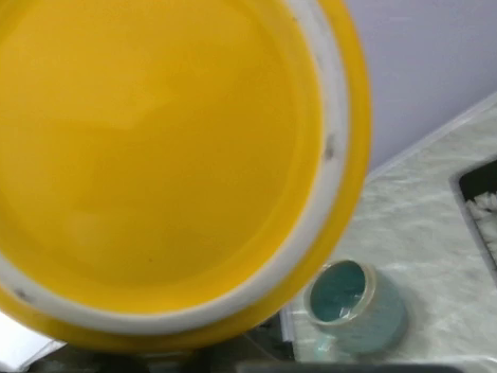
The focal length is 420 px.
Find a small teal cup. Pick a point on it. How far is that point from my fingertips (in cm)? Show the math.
Where the fingertips would meet: pixel (171, 287), depth ≈ 14.9 cm
Small teal cup: pixel (372, 319), depth ≈ 46.4 cm
Ahead = object depth − fingertip depth = 46.4 − 14.9 = 31.5 cm
Right of the fingertips ≈ 21.4 cm
Down from the fingertips ≈ 7.5 cm
Straight-line distance = √(ahead² + right² + down²) = √(31.5² + 21.4² + 7.5²) = 38.8 cm
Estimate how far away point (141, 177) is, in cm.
7.6
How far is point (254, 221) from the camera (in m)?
0.078
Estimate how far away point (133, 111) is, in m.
0.074
